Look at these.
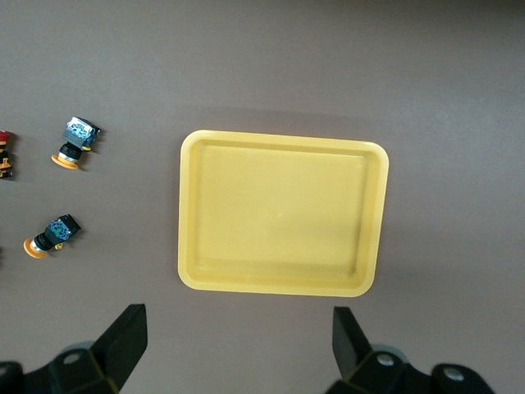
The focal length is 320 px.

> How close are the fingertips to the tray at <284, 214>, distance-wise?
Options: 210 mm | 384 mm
384 mm
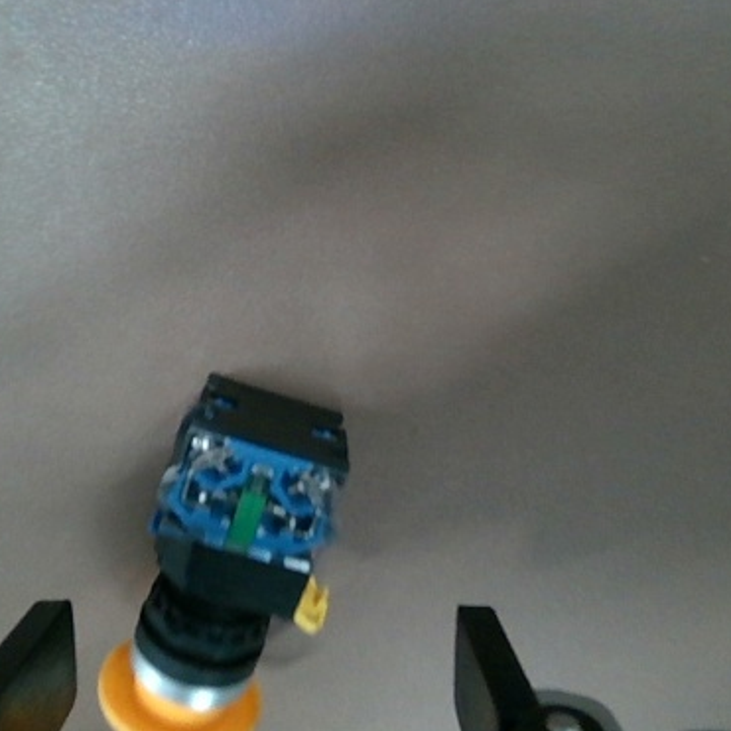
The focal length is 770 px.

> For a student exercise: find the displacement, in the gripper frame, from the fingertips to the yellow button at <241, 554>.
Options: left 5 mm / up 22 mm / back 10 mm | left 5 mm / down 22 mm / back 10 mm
left 5 mm / up 22 mm / back 10 mm
